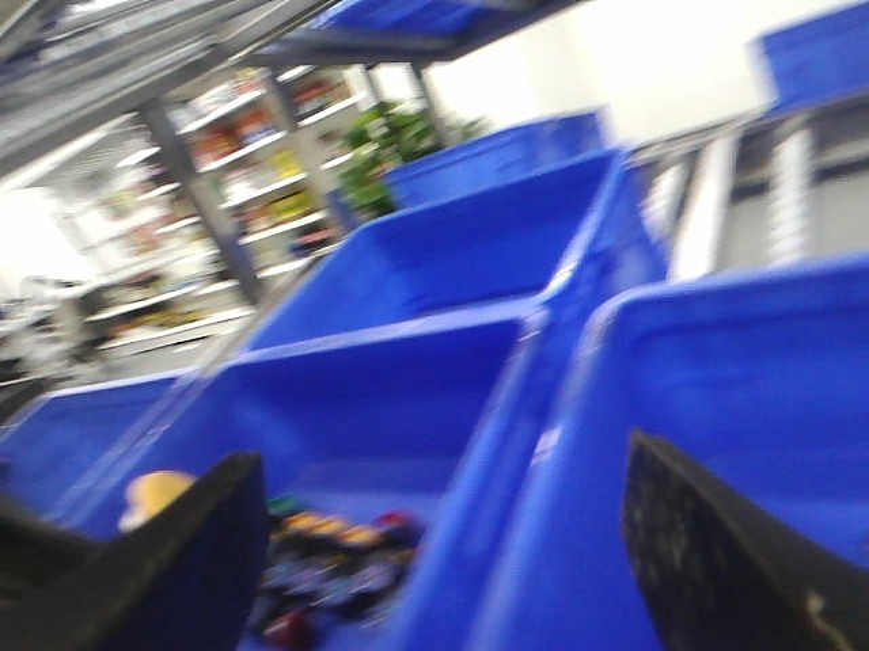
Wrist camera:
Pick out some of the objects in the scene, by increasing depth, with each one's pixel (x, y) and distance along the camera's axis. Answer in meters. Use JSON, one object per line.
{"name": "blue plastic bin", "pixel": [762, 379], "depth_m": 0.460}
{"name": "black and red item", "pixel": [323, 571], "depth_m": 0.600}
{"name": "yellow object", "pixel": [329, 526], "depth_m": 0.640}
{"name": "yellow object", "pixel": [304, 521], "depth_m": 0.662}
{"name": "blue plastic bin", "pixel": [357, 433], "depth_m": 0.730}
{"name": "blue plastic bin", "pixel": [561, 235], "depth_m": 0.826}
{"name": "blue plastic bin", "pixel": [54, 441], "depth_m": 1.038}
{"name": "blue plastic bin", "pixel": [816, 61], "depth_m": 1.229}
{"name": "blue plastic bin", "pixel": [508, 155], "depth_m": 1.521}

